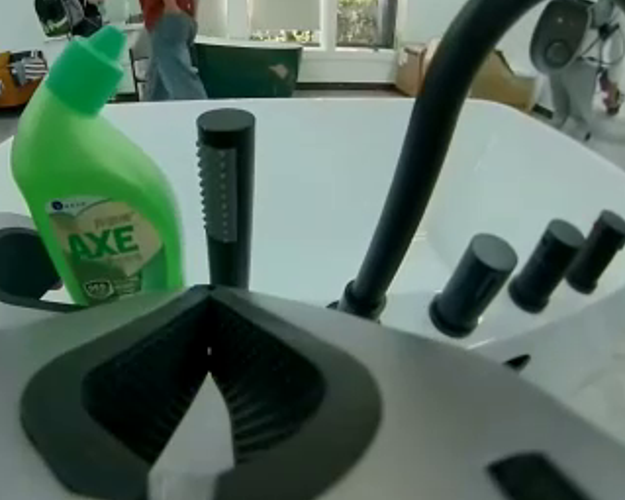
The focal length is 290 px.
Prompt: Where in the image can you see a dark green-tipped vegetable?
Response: I can't tell, because I don't see any dark green-tipped vegetable.

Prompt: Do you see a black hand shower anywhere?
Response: Yes

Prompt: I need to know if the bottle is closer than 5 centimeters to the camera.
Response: No

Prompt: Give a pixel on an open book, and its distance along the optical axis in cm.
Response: The camera can't see the open book from here.

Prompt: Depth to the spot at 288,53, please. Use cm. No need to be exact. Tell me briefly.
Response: Looks like 210 centimeters.

